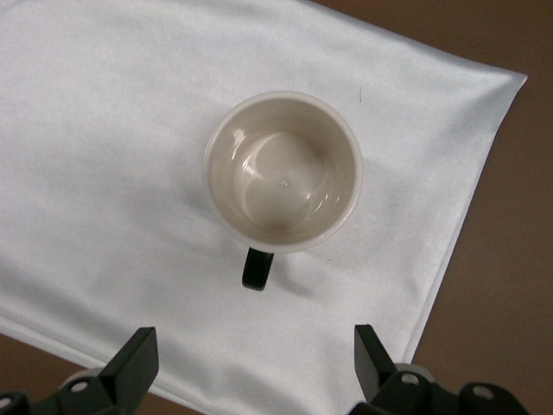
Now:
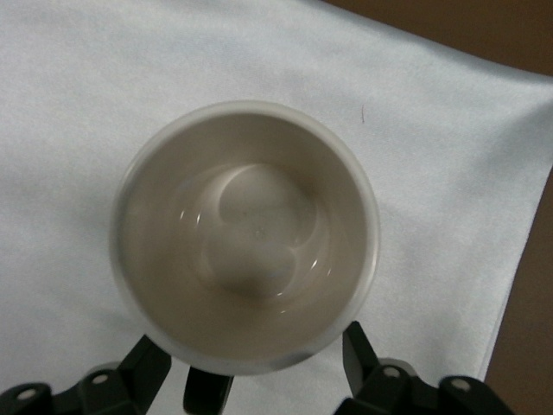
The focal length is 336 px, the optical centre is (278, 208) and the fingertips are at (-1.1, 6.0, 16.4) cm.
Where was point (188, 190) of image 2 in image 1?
[237, 150]
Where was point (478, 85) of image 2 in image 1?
[445, 73]
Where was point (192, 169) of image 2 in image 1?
[242, 134]
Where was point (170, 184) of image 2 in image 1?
[229, 144]
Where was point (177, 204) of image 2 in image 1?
[231, 160]
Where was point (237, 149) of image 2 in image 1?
[271, 120]
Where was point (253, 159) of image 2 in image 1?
[281, 129]
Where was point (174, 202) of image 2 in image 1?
[229, 159]
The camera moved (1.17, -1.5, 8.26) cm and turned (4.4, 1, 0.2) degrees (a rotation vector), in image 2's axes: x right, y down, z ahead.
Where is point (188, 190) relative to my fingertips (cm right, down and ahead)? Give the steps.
Match in image 1: (237, 150)
Lens distortion: small
Corrected for the turn = (237, 150) rotated by (-4.4, -1, -0.2) degrees = (231, 176)
Parallax in x = 231 − 188 = 43 px
Pixels from centre = 231 − 278 = -47 px
Depth = (focal length × move right − pixels from centre × move ahead) ÷ parallax = (336 × 1.17 − (-47) × 8.26) ÷ 43 = (393.12 − (-388.22)) ÷ 43 = 781.34 ÷ 43 = 18.2 cm
Right of the camera = (x − centre x) × depth ÷ focal length = (188 − 278) × 18.2 ÷ 336 = -4.9 cm
Down from the camera = (y − centre y) × depth ÷ focal length = (190 − 208) × 18.2 ÷ 336 = -1.0 cm
From the fingertips = (right, down, depth) − fingertips = (-4.9, -1.0, 18.2) − (-1.1, 6.0, 16.4) = (-3.8, -7.0, 1.8) cm
Would closing now pinch that exact spot? no
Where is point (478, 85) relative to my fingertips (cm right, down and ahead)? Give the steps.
Match in image 1: (445, 73)
Lens distortion: small
Corrected for the turn = (445, 73) rotated by (-4.4, -1, -0.2) degrees = (433, 103)
Parallax in x = 433 − 478 = -45 px
Pixels from centre = 433 − 278 = 155 px
Depth = (focal length × move right − pixels from centre × move ahead) ÷ parallax = (336 × 1.17 − 155 × 8.26) ÷ (-45) = (393.12 − 1280.3) ÷ (-45) = -887.18 ÷ (-45) = 19.7 cm
Right of the camera ≈ 11.9 cm
Down from the camera ≈ -7.4 cm
From the fingertips = (right, down, depth) − fingertips = (11.9, -7.4, 19.7) − (-1.1, 6.0, 16.4) = (13.0, -13.4, 3.3) cm
Would closing now pinch that exact spot? no
